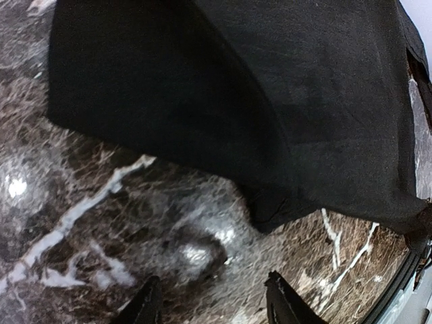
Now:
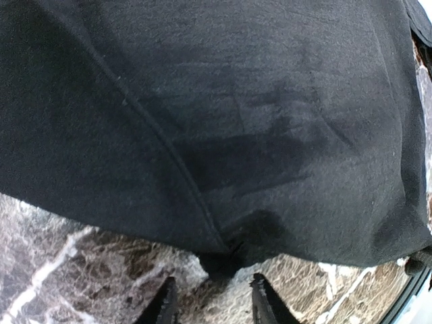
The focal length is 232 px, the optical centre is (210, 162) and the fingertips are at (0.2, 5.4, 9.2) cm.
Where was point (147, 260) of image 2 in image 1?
[189, 202]
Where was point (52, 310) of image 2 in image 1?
[79, 256]
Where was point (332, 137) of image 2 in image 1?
[349, 116]
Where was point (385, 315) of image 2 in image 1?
[377, 303]
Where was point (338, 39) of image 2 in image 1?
[347, 46]
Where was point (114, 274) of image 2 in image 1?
[155, 214]
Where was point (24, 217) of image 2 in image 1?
[69, 147]
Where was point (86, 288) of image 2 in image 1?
[123, 229]
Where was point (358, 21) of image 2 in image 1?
[363, 34]
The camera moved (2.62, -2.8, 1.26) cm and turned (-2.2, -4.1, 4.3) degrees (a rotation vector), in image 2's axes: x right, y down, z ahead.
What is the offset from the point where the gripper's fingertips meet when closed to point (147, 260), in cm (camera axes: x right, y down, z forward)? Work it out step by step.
Same point in image 1: (189, 202)
Lens distortion: too large to triangulate
Estimated depth: about 9.1 cm
Right of the camera: about -2.7 cm
Down from the camera: about 4.2 cm
Offset = (right, down, depth) - fingertips = (-2.7, 4.2, 9.1) - (0.2, 5.4, 9.2) = (-2.9, -1.2, -0.1) cm
Between the fingers? maybe
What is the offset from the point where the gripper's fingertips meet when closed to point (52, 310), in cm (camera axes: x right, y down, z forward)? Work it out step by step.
Same point in image 1: (79, 256)
Lens distortion: too large to triangulate
Estimated depth: about 7.5 cm
Right of the camera: about -7.3 cm
Down from the camera: about 6.8 cm
Offset = (right, down, depth) - fingertips = (-7.3, 6.8, 7.5) - (0.2, 5.4, 9.2) = (-7.5, 1.4, -1.7) cm
Between the fingers? no
